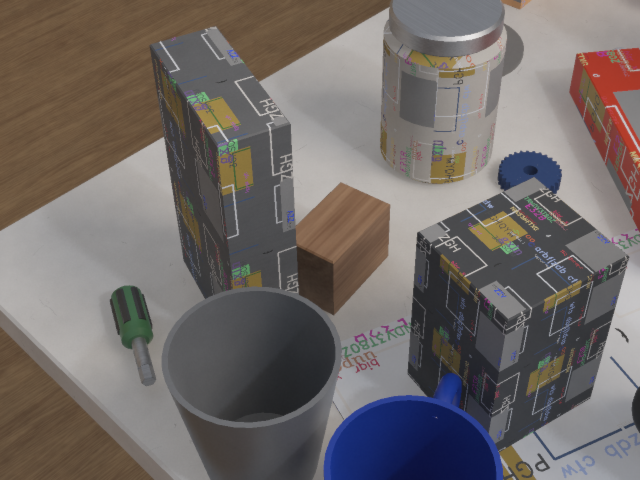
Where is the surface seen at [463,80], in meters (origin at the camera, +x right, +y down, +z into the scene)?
(0.091, -0.101, 0.654)

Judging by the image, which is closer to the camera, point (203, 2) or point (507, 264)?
point (507, 264)

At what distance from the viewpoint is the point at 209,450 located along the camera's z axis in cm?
50.2

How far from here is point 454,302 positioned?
1.690 ft

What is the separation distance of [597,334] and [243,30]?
204.0cm

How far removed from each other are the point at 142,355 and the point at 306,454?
0.134m

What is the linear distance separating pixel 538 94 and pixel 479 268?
0.331 m

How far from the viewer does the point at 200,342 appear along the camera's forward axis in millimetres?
532

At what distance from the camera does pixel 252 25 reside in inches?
98.07

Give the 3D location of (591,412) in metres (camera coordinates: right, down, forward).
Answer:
(0.153, 0.097, 0.581)

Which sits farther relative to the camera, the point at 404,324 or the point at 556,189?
the point at 556,189

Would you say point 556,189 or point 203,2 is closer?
point 556,189

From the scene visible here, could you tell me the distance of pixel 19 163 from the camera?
213.9 cm

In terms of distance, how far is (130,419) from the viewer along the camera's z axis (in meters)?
0.584

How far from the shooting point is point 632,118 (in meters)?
0.709

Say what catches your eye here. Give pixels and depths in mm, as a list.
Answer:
- block (341, 246): 612 mm
- box (514, 308): 482 mm

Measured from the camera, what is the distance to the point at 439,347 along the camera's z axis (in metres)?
0.550

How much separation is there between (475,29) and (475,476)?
282 millimetres
